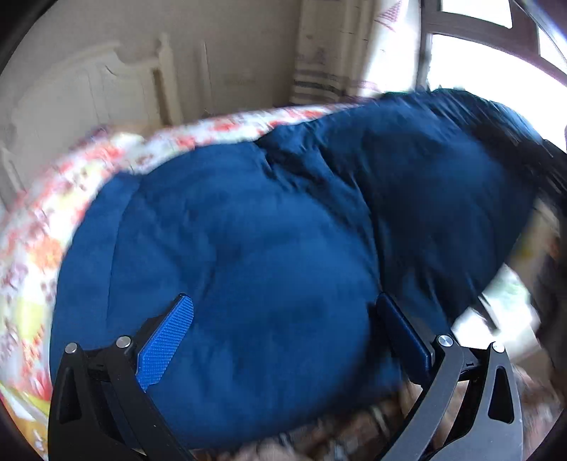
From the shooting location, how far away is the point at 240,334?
10.4 cm

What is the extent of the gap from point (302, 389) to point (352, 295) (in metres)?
0.06

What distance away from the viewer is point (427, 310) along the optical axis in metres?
0.10

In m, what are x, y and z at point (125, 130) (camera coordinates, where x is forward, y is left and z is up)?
(0.815, 0.827, 0.543)

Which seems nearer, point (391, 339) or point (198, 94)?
point (391, 339)

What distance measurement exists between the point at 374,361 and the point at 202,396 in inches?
3.40

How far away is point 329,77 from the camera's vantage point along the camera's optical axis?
81.2 centimetres

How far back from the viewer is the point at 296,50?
0.79 metres

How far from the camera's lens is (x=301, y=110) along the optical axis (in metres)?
0.55

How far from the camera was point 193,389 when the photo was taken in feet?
0.26

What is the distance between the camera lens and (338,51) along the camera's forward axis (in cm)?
64.7

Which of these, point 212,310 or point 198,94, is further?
point 198,94

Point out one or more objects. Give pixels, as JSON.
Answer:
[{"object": "window", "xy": [488, 46]}, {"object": "floral bedspread", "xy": [32, 227]}, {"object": "white headboard", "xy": [116, 81]}]

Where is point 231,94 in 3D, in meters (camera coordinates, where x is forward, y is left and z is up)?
(1.050, 0.308, 0.811)

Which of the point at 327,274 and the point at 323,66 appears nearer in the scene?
the point at 327,274

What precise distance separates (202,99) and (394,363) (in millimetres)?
1346

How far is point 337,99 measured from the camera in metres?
0.77

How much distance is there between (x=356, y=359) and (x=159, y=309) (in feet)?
0.38
